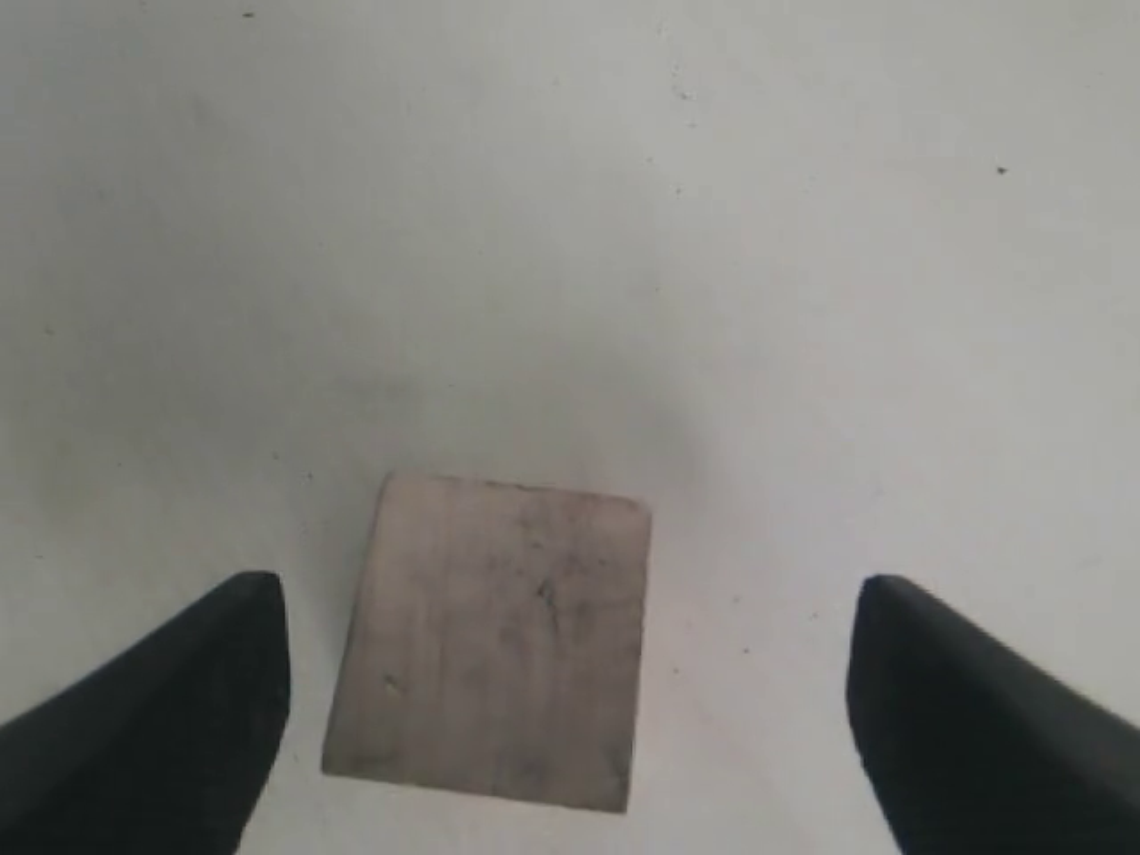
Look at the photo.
Question: width check, the smallest cube vs 7.4 cm: is it wider
Write 1 for yes and 0 for no.
Answer: 0

